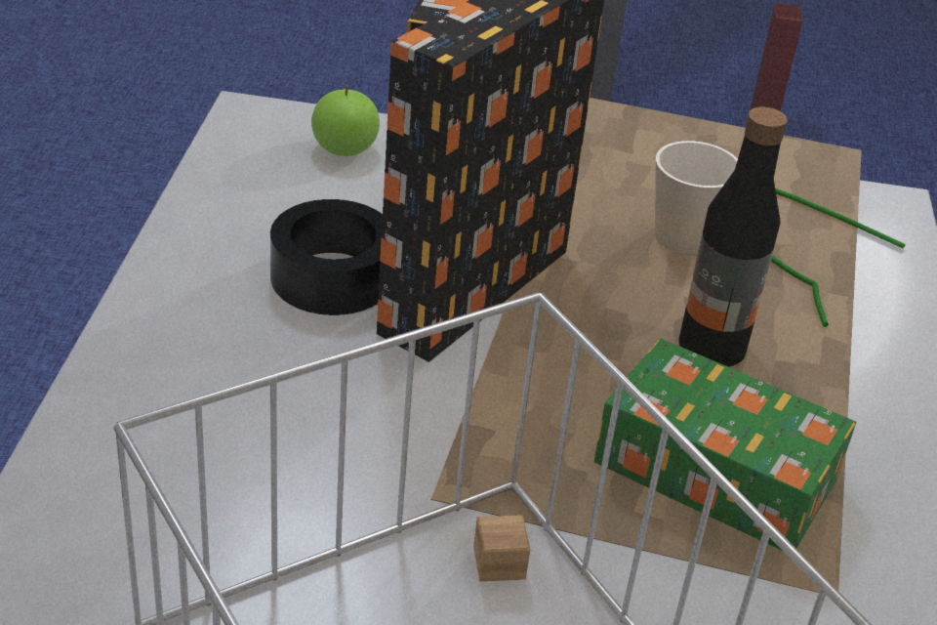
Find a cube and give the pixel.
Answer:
(501, 548)

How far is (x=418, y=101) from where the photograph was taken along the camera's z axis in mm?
1045

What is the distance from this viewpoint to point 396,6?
362.0 centimetres

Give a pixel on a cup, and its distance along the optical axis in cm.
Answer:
(686,198), 129.1 cm

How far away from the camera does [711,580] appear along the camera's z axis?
101.5 centimetres

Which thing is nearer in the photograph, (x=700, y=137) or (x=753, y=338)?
(x=753, y=338)

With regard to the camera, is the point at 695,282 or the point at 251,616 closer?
the point at 251,616

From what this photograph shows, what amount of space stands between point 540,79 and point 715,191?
0.242 meters

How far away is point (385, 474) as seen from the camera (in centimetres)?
107.4

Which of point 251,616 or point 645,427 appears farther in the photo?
point 645,427

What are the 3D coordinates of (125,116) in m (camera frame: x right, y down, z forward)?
(-0.757, -0.432, 3.082)

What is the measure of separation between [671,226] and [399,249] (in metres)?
0.312

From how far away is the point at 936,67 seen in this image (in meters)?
3.591

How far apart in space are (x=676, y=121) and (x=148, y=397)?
0.700m

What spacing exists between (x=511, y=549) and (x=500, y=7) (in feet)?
1.377

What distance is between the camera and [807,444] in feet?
3.421

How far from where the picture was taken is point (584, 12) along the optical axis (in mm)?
1144

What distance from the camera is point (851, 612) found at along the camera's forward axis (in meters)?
0.753

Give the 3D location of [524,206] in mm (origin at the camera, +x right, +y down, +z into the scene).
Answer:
(48, -91, 1206)
